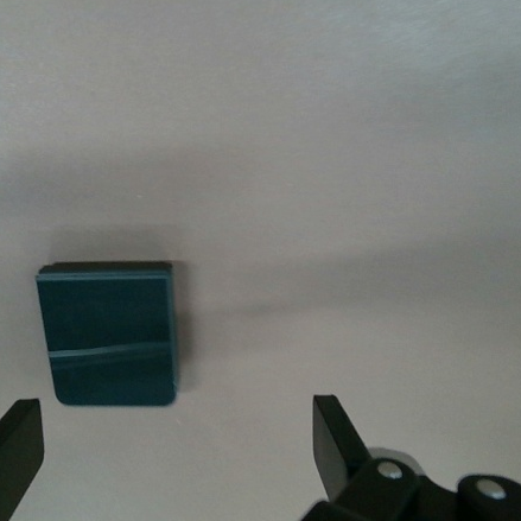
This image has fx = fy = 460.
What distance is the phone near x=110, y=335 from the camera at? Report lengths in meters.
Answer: I'd say 0.241 m.
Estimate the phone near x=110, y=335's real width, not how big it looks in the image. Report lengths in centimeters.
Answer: I'd say 6.9 cm.
